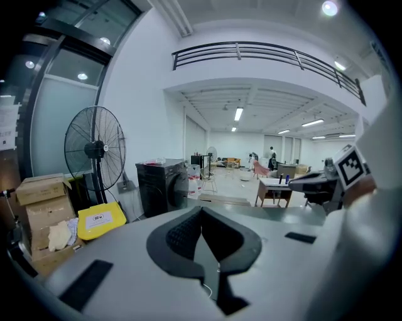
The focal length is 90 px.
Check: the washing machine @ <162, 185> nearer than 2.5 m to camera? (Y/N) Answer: Y
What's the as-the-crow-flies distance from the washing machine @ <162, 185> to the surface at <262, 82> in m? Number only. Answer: 2.46
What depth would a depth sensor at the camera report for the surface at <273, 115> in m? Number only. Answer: 3.33
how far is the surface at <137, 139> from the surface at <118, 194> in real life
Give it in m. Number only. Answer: 0.91
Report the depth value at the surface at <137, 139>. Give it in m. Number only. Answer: 1.39
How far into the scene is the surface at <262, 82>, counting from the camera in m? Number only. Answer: 1.34
